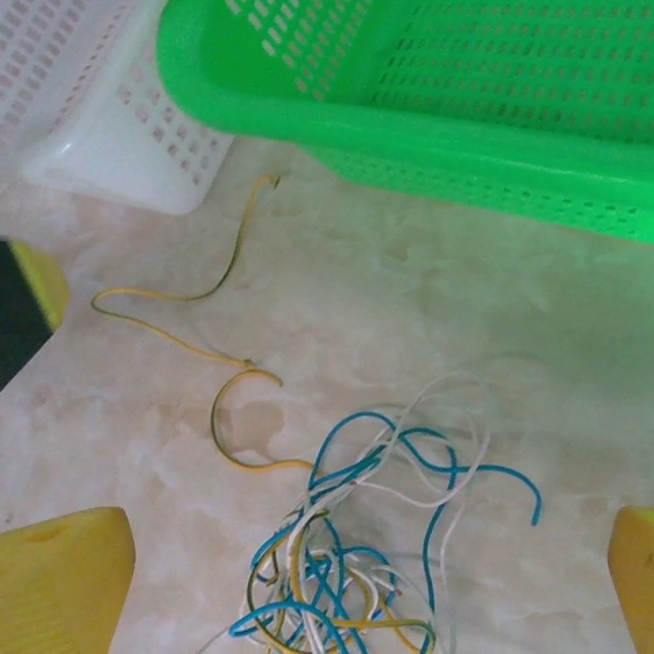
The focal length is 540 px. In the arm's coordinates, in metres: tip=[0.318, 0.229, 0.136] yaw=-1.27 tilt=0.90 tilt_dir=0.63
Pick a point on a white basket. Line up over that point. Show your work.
White basket: at (49, 96)
Spot straight below the gripper: (495, 543)
Gap right in the picture ≈ -0.297 m
Gap up in the picture ≈ 0.311 m
Picture right, in the arm's axes = (cos(yaw), sin(yaw)) = (cos(-1.27), sin(-1.27)) = (0.296, -0.955)
Picture up, in the arm's axes = (-sin(yaw), cos(yaw)) = (0.955, 0.296)
Move = gap right × picture right + gap up × picture up = -0.297 × (0.296, -0.955) + 0.311 × (0.955, 0.296) = (0.209, 0.376) m
Goal = tip + move = (0.318, 0.229) + (0.209, 0.376) = (0.527, 0.605) m
Length of the move = √(0.209² + 0.376²) = 0.430 m
Already lined up (within 0.02 m)? 0.430 ≥ 0.02, so no
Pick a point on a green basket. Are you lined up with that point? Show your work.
Green basket: at (634, 119)
Spot straight below the gripper: (495, 543)
Gap right in the picture ≈ 0.076 m
Gap up in the picture ≈ 0.170 m
Picture right, in the arm's axes = (cos(yaw), sin(yaw)) = (cos(-1.27), sin(-1.27)) = (0.296, -0.955)
Picture up, in the arm's axes = (-sin(yaw), cos(yaw)) = (0.955, 0.296)
Move = gap right × picture right + gap up × picture up = 0.076 × (0.296, -0.955) + 0.170 × (0.955, 0.296) = (0.185, -0.022) m
Goal = tip + move = (0.318, 0.229) + (0.185, -0.022) = (0.503, 0.207) m
Length of the move = √(0.185² + (-0.022)²) = 0.186 m
Lined up (within 0.02 m)? 0.186 ≥ 0.02, so no
